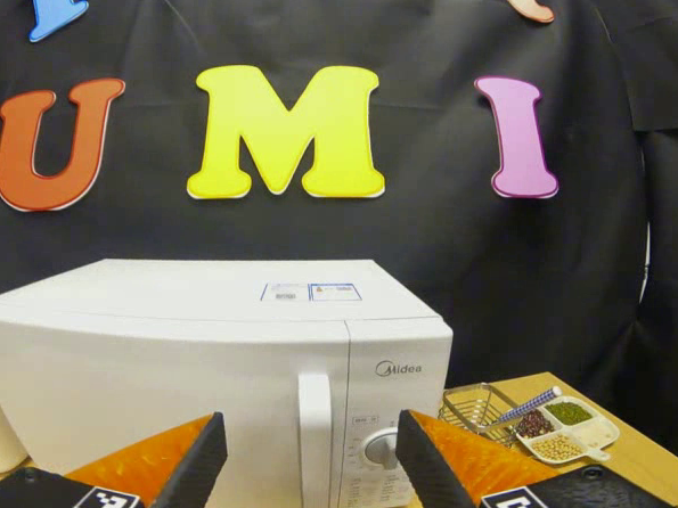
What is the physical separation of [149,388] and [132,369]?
0.019m

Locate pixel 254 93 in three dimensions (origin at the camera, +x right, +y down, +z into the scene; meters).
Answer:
(-0.137, -0.304, 0.543)

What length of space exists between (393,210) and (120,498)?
56.9cm

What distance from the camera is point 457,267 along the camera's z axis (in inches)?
24.19

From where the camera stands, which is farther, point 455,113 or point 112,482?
point 455,113

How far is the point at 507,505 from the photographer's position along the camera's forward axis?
6.6cm

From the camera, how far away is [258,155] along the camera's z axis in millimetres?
554

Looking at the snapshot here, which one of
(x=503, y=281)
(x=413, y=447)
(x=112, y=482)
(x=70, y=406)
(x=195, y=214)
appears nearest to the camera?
(x=112, y=482)

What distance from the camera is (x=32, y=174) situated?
0.492 m

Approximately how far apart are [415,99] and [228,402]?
0.591m

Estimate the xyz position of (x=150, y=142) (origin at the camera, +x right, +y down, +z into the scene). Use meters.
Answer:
(-0.312, -0.214, 0.527)

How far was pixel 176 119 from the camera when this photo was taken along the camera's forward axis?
1.738ft

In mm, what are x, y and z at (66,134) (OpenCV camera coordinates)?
(-496, -254, 499)

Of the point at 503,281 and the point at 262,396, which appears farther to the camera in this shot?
the point at 503,281

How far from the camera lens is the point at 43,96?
47.5 cm

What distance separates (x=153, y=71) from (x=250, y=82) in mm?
187

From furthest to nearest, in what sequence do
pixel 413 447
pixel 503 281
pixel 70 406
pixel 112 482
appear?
1. pixel 503 281
2. pixel 70 406
3. pixel 413 447
4. pixel 112 482

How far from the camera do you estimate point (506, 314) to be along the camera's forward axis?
25.16 inches

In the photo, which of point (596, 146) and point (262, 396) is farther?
point (596, 146)

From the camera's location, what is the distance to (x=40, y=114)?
0.480m

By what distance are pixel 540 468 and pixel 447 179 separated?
56.5 centimetres

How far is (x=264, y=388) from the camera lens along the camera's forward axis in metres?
0.218

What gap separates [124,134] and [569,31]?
1009 millimetres
